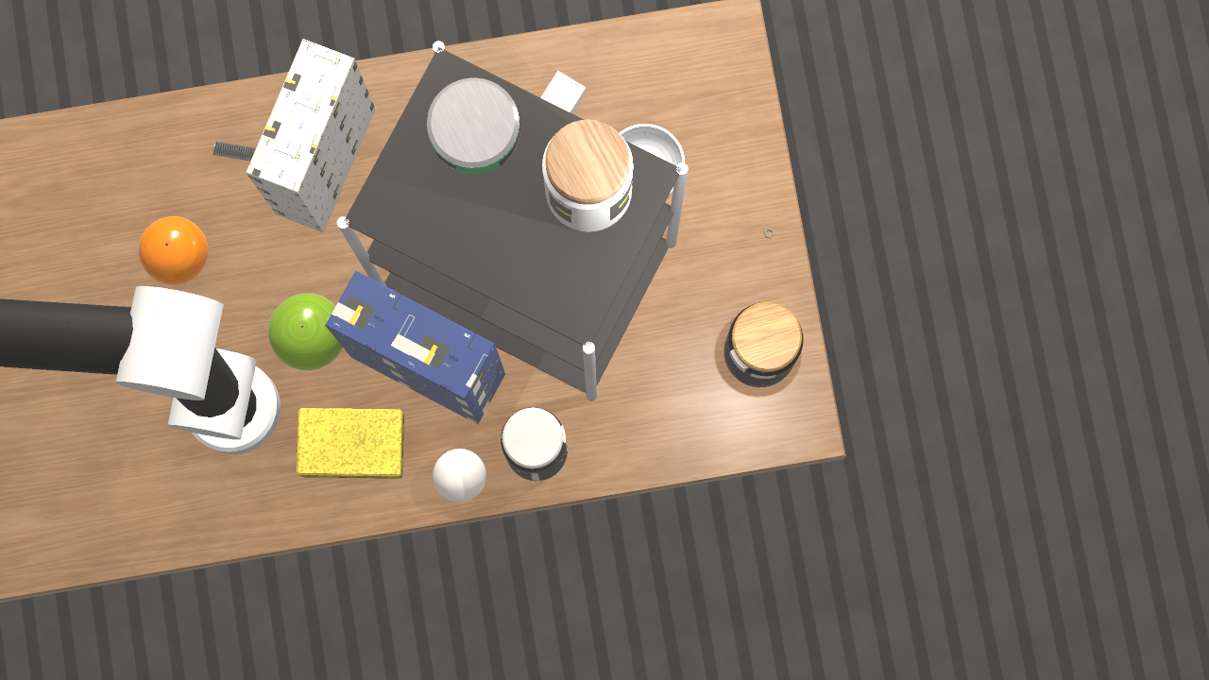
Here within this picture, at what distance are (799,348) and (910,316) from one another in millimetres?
808

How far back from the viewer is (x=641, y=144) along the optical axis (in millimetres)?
2383

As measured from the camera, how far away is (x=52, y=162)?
7.830 feet

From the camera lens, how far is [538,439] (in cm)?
220.7

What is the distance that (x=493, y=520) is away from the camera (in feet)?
9.750

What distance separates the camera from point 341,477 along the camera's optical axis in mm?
2329

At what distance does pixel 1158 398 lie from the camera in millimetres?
2996

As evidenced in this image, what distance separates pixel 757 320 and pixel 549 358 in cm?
24.6

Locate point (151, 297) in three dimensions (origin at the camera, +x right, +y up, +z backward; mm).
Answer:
(-379, 35, -1816)

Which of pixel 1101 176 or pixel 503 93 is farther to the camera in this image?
pixel 1101 176

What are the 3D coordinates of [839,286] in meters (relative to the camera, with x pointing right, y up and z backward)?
(0.327, 0.074, -3.020)

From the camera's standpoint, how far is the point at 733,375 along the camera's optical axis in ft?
7.685

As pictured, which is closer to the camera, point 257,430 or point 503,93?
point 503,93

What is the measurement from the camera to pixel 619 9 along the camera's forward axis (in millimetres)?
3081

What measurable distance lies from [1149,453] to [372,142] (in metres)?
1.228

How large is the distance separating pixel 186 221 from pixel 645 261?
1.678ft

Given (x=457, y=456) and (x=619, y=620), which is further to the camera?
(x=619, y=620)
